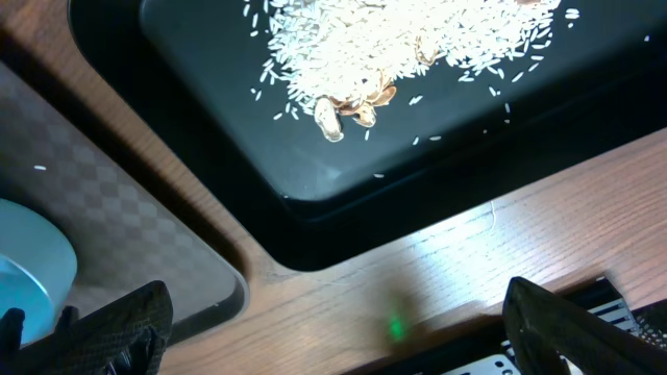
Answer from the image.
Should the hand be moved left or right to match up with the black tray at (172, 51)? left
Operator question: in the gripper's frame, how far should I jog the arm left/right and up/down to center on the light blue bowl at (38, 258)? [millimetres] left 198 / down 67
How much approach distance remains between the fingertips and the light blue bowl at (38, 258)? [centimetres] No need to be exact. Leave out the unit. 11
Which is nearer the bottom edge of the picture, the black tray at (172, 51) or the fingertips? the fingertips
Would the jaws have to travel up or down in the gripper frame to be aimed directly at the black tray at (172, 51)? up
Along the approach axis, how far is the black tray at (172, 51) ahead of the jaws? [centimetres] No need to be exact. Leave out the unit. 12
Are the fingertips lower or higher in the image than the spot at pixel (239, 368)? higher
